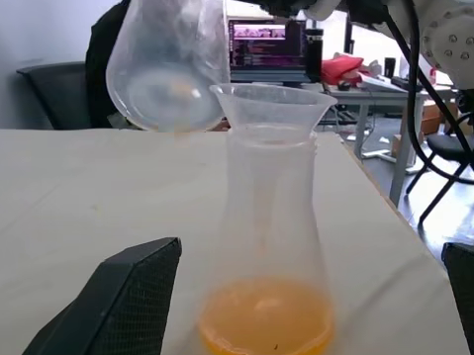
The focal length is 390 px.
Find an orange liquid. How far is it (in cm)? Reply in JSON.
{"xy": [265, 331], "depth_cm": 23.9}
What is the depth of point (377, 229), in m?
0.380
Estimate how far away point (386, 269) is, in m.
0.321
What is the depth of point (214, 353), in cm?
22.7
